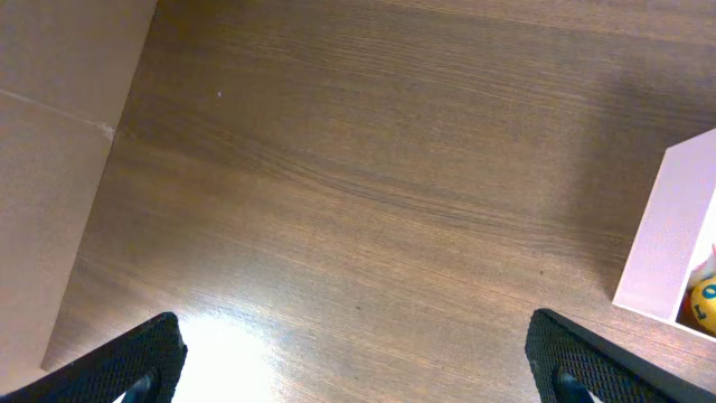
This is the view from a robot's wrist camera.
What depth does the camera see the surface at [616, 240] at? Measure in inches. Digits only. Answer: 16.0
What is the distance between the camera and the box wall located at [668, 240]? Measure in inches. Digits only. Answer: 13.4
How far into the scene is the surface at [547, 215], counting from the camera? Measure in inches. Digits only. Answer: 16.8
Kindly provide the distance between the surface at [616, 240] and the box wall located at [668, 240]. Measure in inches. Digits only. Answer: 2.7
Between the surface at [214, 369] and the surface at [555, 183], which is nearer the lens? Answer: surface at [555, 183]
